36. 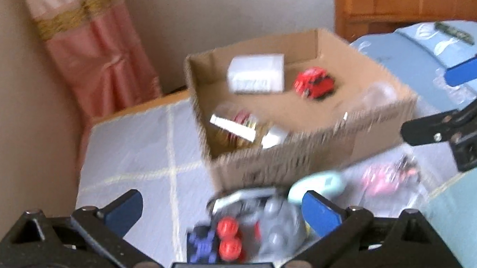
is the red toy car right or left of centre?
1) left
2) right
2) right
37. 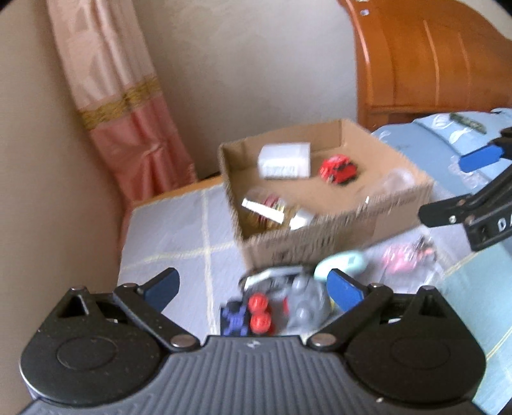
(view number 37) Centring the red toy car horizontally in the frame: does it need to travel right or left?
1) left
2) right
1) left
